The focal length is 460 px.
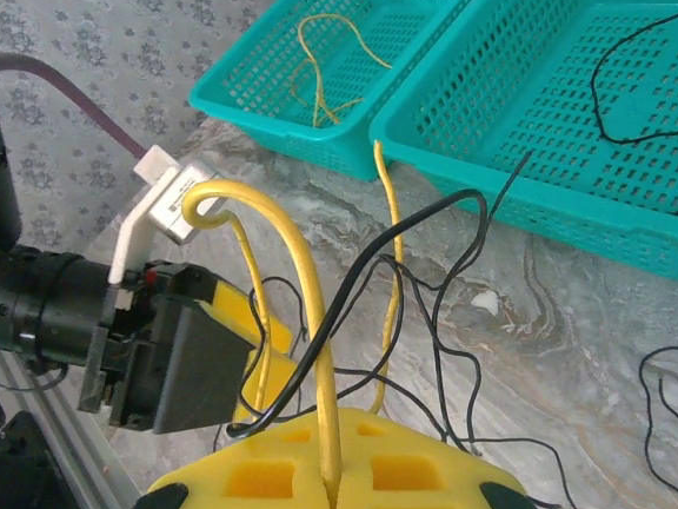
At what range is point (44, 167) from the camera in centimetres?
62.0

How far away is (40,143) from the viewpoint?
60.7cm

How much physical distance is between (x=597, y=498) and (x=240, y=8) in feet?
2.582

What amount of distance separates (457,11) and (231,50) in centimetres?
27.2

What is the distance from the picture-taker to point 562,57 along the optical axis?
46.3 centimetres

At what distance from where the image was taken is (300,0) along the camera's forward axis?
0.578 m

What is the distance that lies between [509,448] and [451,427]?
1.53 inches

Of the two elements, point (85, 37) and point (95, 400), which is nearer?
point (95, 400)

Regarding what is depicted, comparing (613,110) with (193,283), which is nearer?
(193,283)

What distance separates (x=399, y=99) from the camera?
0.367 metres

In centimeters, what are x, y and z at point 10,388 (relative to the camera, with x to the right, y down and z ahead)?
(-39.3, 16.0, 53.3)

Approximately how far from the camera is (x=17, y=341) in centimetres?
21.8

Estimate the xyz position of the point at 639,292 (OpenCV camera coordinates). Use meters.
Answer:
(0.205, 0.026, 0.316)

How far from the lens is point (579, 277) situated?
1.112 feet

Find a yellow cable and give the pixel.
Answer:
(304,282)

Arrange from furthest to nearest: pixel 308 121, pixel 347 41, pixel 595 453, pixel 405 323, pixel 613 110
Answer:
pixel 347 41, pixel 308 121, pixel 613 110, pixel 405 323, pixel 595 453

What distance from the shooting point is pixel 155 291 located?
0.766 ft

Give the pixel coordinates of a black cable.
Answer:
[353,266]

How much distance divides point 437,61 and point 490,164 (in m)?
0.106
